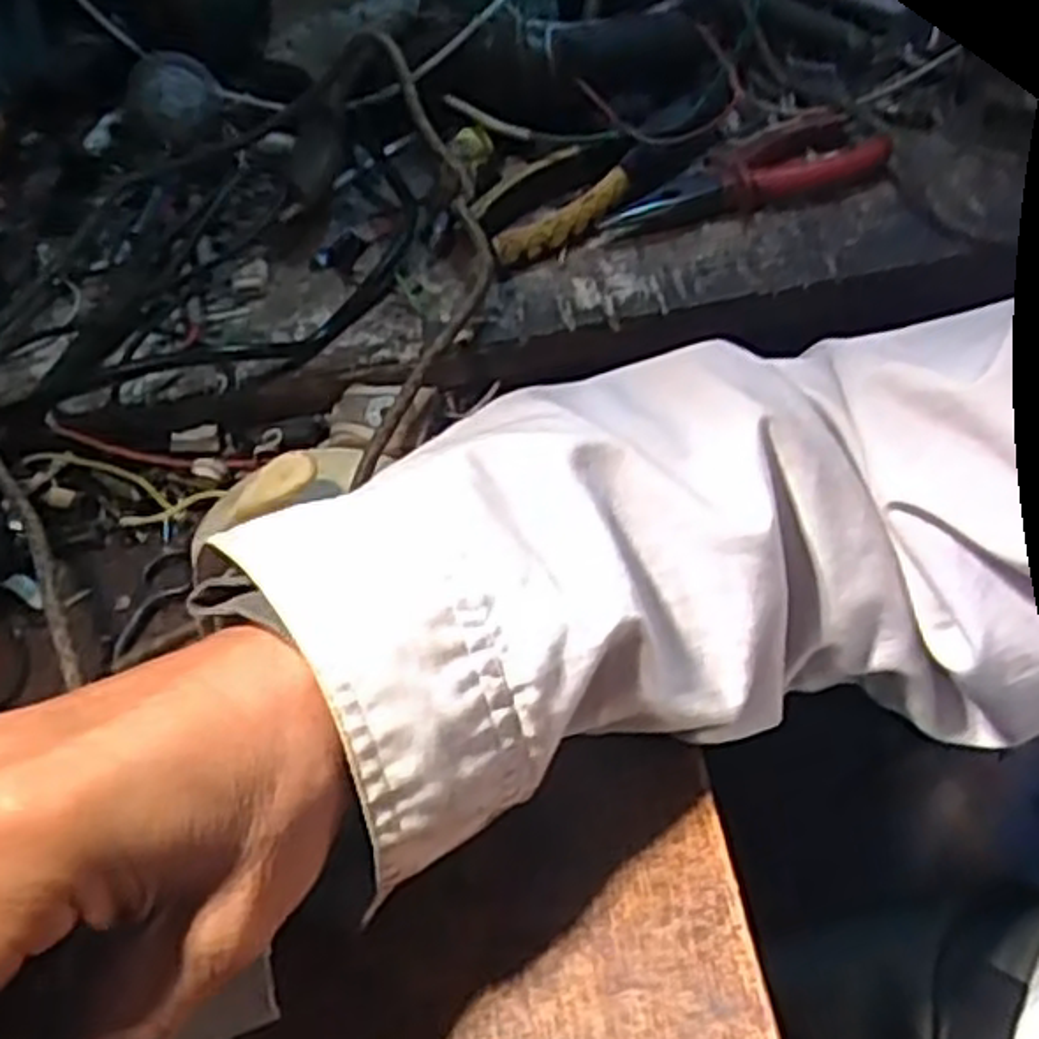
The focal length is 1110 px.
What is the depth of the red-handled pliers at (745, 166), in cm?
54.1
